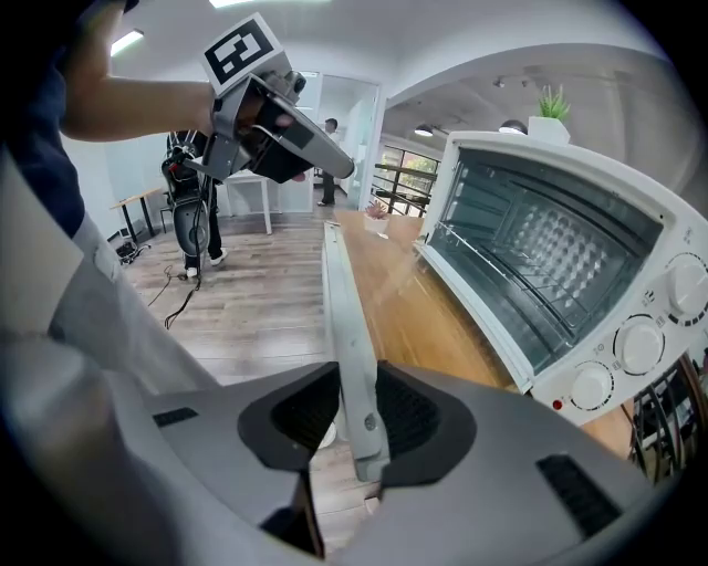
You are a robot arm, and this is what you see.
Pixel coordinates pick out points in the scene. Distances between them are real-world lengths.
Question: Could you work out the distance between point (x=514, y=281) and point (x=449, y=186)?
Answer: 10.2 in

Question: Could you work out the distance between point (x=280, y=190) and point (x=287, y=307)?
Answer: 86.9 in

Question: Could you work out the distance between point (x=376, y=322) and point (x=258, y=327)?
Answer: 40.7 in

